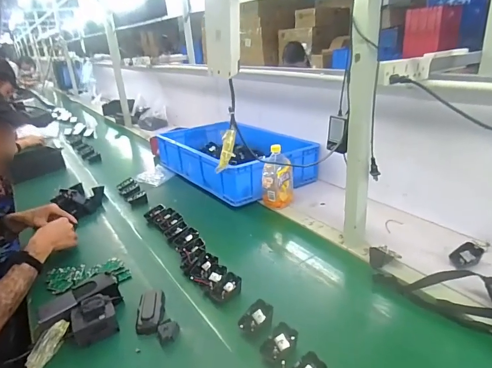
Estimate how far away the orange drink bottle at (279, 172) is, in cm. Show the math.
Endpoints: (277, 144), (277, 208)
Real span ~ 20.8 cm
Span in the image = 208 - 144 = 64 px
Focal length ~ 350 px
Distance from the camera = focal length * real span / span in the image = 350 * 20.8 / 64 = 113.8 cm
